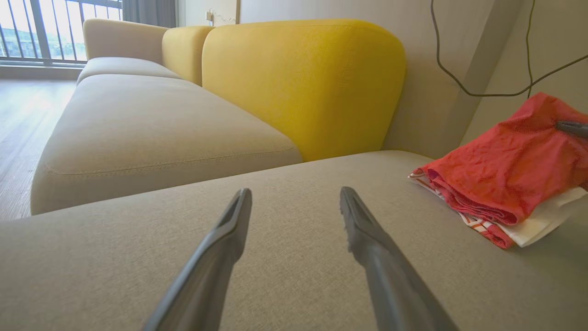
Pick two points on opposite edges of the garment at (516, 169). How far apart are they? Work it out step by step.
Actual span ≈ 12.8 cm
Endpoints: (490, 128), (538, 204)
Span in pixels = √((538 - 490)² + (204 - 128)²) = 90 px
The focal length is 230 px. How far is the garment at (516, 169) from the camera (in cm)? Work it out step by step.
Depth = focal length · actual span / span in pixels = 230 · 12.8 / 90 = 32.7 cm
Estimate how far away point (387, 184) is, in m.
0.372
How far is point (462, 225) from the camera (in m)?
0.290
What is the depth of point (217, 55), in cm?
113.9
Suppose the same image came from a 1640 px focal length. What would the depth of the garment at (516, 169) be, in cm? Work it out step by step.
Depth = focal length · actual span / span in pixels = 1640 · 12.8 / 90 = 233.2 cm
